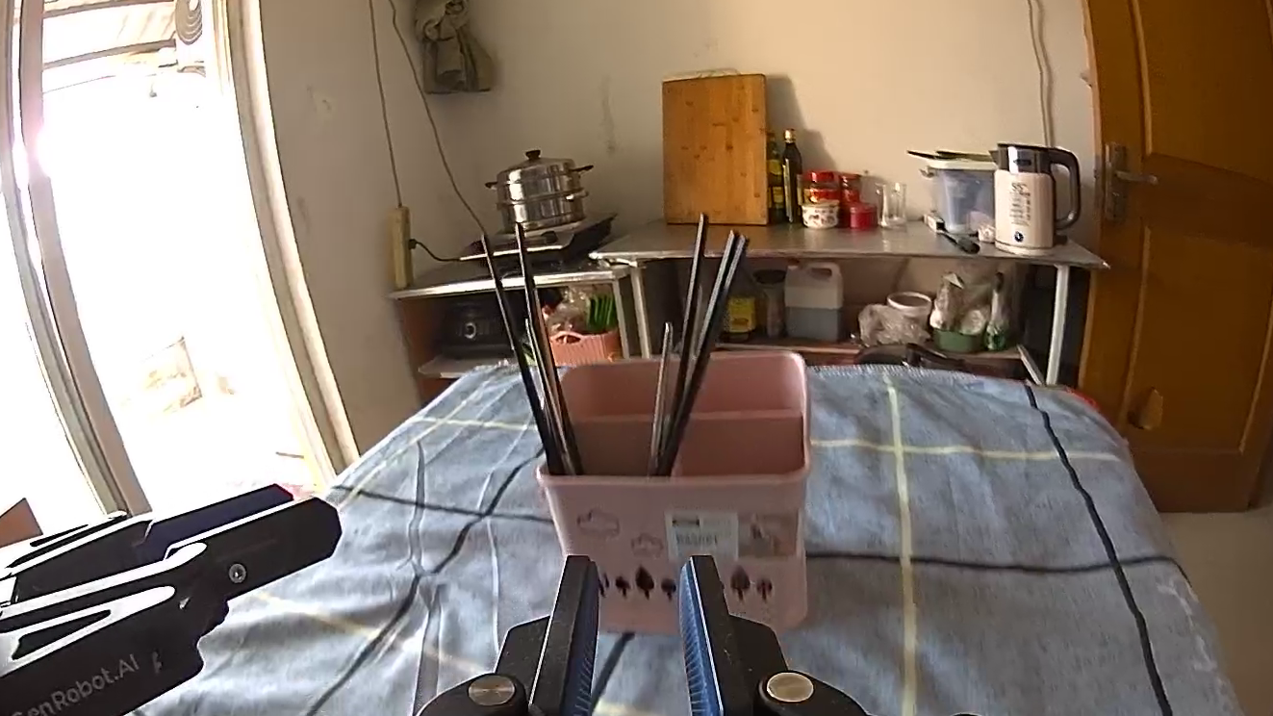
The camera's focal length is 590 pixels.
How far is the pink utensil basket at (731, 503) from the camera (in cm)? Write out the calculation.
Real size ≈ 13.9 cm
Opposite edges: (545, 495), (805, 489)
Apparent size = sqrt((805 - 545)^2 + (495 - 489)^2) = 260 px
Distance from the camera = focal length * real size / apparent size = 590 * 13.9 / 260 = 31.5 cm
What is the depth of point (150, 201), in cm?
200.4
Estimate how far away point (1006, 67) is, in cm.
116.0
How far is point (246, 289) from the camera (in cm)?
136.1
